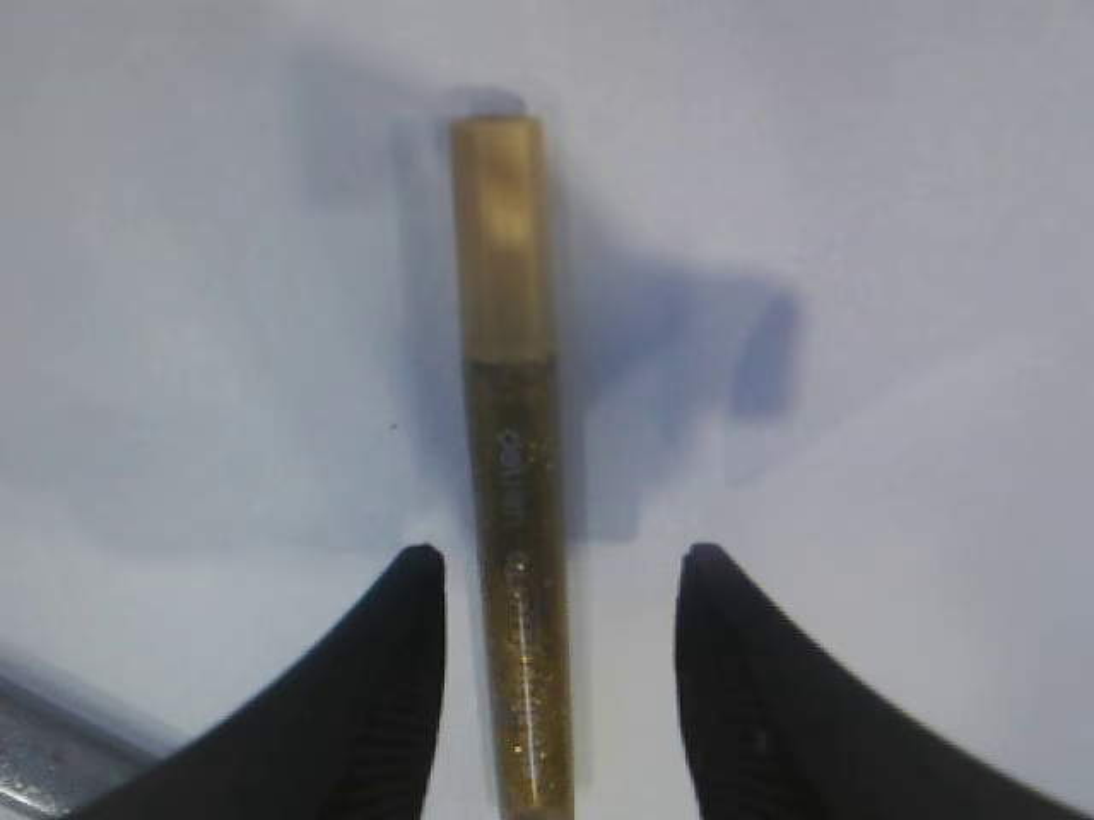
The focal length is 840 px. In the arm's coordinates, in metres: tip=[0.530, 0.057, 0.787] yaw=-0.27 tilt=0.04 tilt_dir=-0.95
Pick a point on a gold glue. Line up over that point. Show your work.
Gold glue: pixel (513, 463)
Where the gripper would land: (561, 563)
Gap right in the picture: about -0.007 m
Gap up in the picture: about 0.018 m
Picture right, in the arm's axes = (cos(yaw), sin(yaw)) = (cos(-0.27), sin(-0.27)) = (0.964, -0.267)
Picture up, in the arm's axes = (-sin(yaw), cos(yaw)) = (0.267, 0.964)
Move = gap right * picture right + gap up * picture up = -0.007 * (0.964, -0.267) + 0.018 * (0.267, 0.964) = (-0.002, 0.019) m
Goal = tip + move = (0.530, 0.057) + (-0.002, 0.019) = (0.528, 0.076) m
Length of the move = sqrt((-0.002)^2 + 0.019^2) = 0.019 m
Lined up before moving (within 0.02 m)? 0.019 < 0.02, so yes
